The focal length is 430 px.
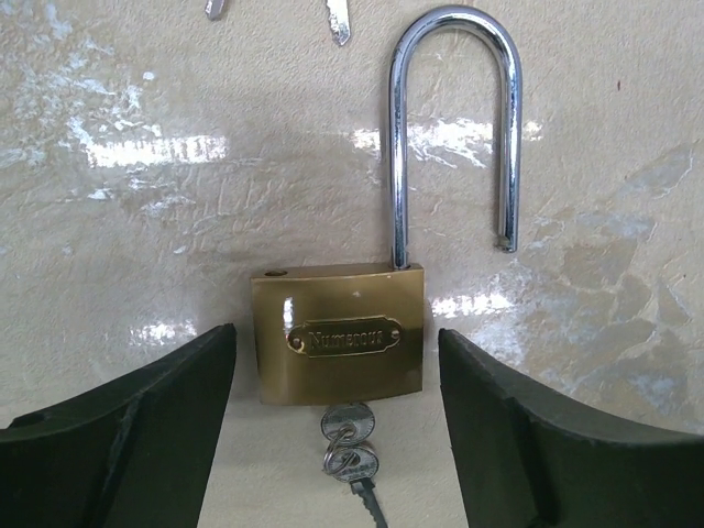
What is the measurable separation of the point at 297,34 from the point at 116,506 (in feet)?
0.430

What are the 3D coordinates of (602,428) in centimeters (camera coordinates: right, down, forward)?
(3.9, 2.6, 6.9)

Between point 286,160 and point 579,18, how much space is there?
108 mm

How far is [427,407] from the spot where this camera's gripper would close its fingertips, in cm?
5.0

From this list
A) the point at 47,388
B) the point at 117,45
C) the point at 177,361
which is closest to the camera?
the point at 177,361

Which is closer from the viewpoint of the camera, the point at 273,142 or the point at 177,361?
the point at 177,361

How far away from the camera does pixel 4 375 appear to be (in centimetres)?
14.6

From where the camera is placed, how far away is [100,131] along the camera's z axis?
13.3 cm

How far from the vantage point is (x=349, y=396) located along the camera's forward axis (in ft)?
0.474

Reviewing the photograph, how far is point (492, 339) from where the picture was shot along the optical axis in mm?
164

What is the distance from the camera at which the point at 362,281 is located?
137 mm

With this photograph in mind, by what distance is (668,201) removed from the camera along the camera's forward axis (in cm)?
15.9

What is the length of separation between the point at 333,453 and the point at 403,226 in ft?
0.300

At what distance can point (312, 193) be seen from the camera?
0.473 ft

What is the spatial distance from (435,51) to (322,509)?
17.6 centimetres

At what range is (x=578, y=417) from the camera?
0.076 meters

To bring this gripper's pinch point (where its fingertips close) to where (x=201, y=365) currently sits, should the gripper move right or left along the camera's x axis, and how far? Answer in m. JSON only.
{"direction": "left", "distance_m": 0.034}

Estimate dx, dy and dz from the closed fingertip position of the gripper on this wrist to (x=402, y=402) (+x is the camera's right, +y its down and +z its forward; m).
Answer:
(0.025, 0.027, 0.017)

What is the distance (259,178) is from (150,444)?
0.281ft

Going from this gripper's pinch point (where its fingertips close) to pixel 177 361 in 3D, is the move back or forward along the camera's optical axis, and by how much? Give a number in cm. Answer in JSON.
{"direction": "back", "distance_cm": 4.0}

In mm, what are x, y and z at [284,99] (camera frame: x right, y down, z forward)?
(-24, -54, 137)

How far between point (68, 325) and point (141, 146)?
6.6 cm

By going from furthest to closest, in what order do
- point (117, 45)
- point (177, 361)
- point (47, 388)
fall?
point (47, 388) → point (117, 45) → point (177, 361)

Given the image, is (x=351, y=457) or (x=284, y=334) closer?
(x=284, y=334)

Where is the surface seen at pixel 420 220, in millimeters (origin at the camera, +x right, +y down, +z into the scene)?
(22, -16, 150)

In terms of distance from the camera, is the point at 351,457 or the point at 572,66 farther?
the point at 351,457

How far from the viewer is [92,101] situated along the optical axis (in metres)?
0.131
